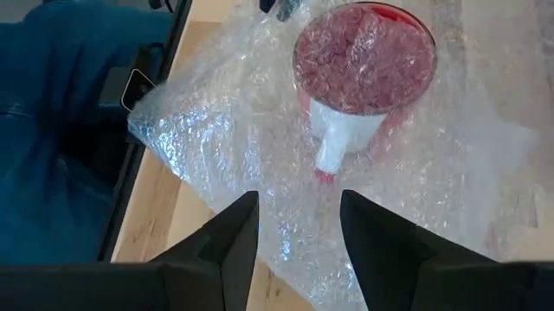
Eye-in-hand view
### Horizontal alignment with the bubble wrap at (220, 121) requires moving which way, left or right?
left

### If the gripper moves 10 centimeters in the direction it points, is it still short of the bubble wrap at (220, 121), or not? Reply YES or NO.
YES

